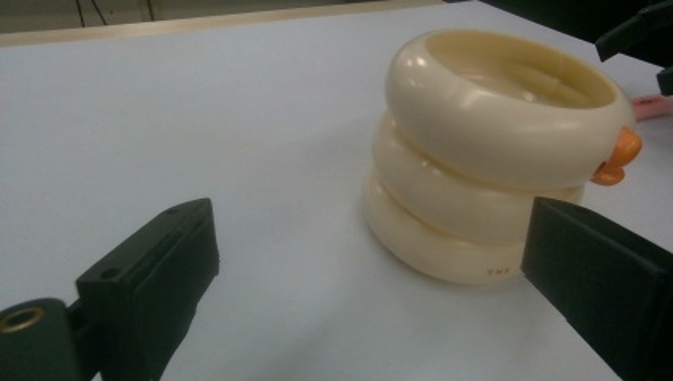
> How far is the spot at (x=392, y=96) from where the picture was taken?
14.4 centimeters
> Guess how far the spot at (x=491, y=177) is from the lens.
12.9 centimeters
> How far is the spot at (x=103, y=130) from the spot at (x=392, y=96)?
20.7 centimeters
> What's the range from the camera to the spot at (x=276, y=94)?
30.0 centimeters
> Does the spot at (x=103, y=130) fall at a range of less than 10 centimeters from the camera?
no
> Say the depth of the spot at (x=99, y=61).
30.4 centimeters
